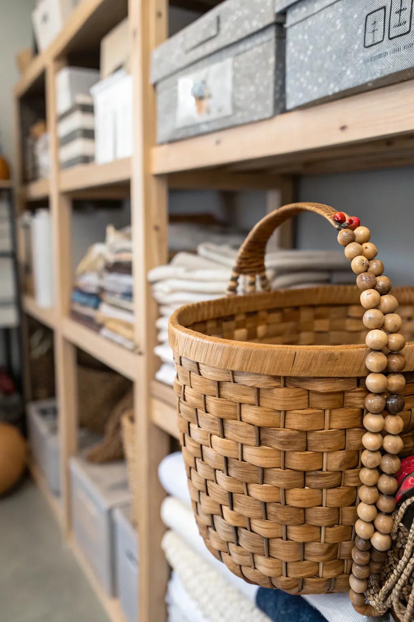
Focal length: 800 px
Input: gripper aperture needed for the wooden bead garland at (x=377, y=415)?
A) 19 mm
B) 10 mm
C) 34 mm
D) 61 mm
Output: C) 34 mm
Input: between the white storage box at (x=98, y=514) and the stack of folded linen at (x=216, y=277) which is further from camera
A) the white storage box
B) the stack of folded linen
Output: A) the white storage box
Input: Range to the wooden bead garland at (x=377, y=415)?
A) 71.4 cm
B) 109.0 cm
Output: A) 71.4 cm
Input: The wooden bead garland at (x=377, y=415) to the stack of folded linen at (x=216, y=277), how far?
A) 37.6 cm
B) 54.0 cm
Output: A) 37.6 cm
